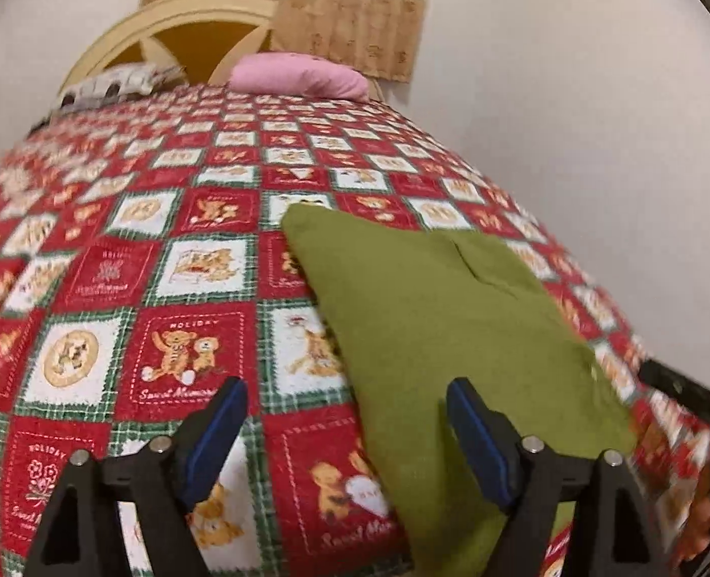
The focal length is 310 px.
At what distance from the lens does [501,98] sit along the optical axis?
1390 mm

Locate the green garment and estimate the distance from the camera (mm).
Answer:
[455, 319], 192 mm

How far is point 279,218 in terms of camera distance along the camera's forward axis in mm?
318

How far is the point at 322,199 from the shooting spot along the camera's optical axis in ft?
1.218

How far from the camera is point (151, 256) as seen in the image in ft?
0.784

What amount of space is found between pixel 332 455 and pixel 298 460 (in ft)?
0.060

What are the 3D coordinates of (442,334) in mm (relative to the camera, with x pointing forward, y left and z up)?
(179, -52, -27)

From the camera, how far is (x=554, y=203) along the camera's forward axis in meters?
1.227

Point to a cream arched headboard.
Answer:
[171, 21]

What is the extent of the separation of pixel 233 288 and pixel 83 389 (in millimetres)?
139

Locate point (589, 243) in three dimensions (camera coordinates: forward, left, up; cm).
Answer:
(105.9, -101.7, 20.4)

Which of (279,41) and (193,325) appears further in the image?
(279,41)

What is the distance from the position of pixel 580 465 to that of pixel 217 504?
0.149 m

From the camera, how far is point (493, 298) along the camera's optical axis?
22.2 centimetres

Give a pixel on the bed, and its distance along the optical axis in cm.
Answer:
(176,269), 23.5 cm

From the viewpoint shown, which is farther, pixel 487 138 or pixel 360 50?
pixel 487 138

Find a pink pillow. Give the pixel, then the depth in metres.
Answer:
(300, 76), 0.918 metres

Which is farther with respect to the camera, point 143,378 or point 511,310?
point 511,310

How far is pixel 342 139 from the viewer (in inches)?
23.60

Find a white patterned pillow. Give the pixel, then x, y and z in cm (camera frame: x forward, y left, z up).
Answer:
(121,81), at (76.7, 91.8, 84.6)

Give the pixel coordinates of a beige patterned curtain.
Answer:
[348,10]

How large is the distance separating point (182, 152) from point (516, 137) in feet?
5.259

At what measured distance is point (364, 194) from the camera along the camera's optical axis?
1.323 ft
